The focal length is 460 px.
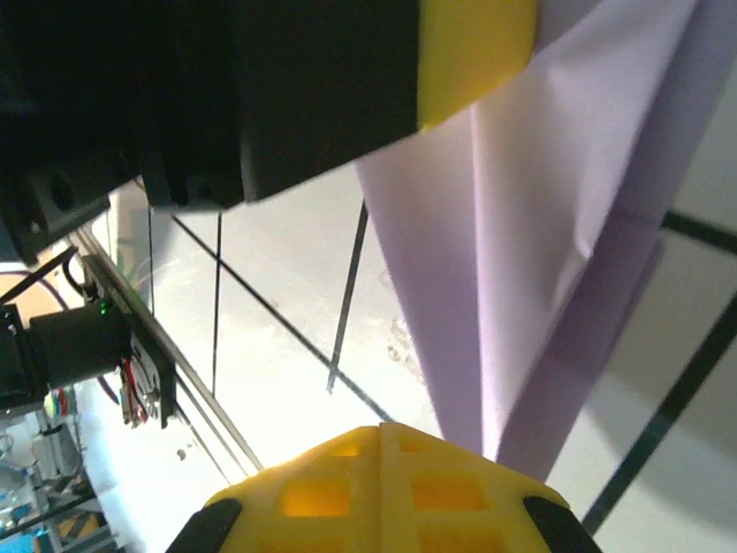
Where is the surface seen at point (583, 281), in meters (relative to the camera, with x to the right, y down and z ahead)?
(0.049, 0.000, 0.104)

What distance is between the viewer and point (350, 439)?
3.25 inches

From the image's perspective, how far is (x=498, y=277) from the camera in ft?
0.394

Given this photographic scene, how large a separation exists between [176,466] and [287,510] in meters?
0.375

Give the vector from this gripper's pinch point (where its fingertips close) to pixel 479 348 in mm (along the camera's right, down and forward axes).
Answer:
(30, -15, 37)

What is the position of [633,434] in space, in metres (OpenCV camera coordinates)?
(0.061, 0.035, 0.103)

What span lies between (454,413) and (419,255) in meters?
0.051

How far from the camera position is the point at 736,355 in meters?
0.086

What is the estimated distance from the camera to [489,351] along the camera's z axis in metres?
0.127

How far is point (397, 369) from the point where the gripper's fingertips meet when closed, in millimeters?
64

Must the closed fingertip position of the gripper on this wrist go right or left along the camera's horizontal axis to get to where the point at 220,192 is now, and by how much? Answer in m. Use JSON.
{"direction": "left", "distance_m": 0.031}

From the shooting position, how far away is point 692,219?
0.086 m

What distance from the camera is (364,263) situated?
0.518 ft

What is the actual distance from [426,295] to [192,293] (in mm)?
188

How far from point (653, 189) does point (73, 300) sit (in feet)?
1.753

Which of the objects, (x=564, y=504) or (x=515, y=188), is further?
(x=515, y=188)

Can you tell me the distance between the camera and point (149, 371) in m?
0.352

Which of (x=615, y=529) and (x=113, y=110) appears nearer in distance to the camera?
(x=113, y=110)

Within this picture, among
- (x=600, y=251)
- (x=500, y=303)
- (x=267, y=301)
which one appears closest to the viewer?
(x=600, y=251)

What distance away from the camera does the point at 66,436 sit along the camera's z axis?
114.7 cm

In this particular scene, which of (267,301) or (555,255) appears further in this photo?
(267,301)

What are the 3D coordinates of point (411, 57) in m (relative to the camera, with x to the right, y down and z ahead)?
(0.007, -0.038, 0.077)

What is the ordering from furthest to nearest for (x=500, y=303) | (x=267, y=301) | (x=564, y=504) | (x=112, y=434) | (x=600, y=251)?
(x=112, y=434)
(x=267, y=301)
(x=500, y=303)
(x=600, y=251)
(x=564, y=504)

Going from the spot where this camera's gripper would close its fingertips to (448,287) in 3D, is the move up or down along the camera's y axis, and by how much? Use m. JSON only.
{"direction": "up", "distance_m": 0.033}

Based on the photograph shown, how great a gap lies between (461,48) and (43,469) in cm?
145.1

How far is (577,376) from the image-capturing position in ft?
0.359
